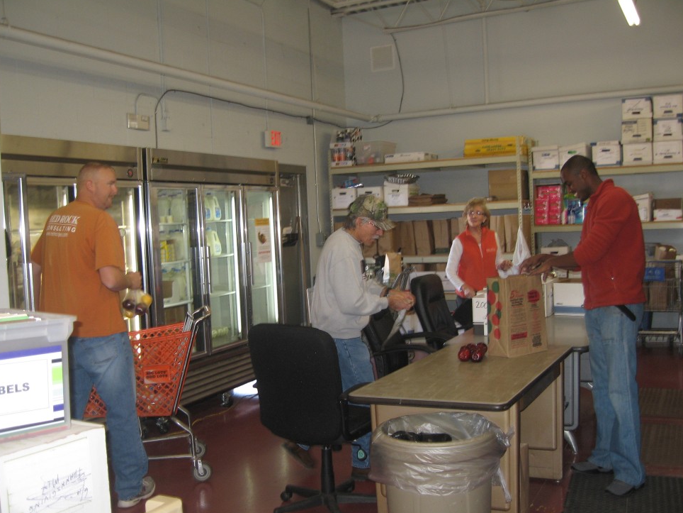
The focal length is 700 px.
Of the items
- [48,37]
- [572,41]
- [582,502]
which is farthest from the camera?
[572,41]

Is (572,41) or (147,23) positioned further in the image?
(572,41)

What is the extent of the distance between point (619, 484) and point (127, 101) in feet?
14.1

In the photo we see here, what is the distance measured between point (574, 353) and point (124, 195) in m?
3.41

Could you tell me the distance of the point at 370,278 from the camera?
4374 millimetres

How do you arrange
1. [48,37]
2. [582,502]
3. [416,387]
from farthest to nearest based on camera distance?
[48,37], [582,502], [416,387]

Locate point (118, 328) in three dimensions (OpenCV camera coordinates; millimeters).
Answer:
(-1159, 376, 3649)

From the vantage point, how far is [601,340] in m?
3.68

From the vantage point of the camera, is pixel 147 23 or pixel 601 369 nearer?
pixel 601 369

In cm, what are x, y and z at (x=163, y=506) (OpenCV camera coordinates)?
(-37, 53, 147)

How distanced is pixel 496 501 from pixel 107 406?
6.66 ft

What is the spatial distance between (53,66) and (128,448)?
8.82 feet

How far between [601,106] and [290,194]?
12.0 feet

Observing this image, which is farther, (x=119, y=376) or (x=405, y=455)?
(x=119, y=376)

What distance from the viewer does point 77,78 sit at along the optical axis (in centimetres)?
500

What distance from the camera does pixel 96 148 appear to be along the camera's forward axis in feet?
16.2

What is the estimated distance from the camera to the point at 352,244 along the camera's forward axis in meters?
3.81

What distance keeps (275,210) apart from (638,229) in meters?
3.98

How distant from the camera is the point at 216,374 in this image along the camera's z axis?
5.92 m

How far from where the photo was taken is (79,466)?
139 centimetres

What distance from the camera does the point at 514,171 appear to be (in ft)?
25.3

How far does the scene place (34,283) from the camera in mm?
3770

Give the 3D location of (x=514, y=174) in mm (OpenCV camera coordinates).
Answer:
(1899, -901, 7707)
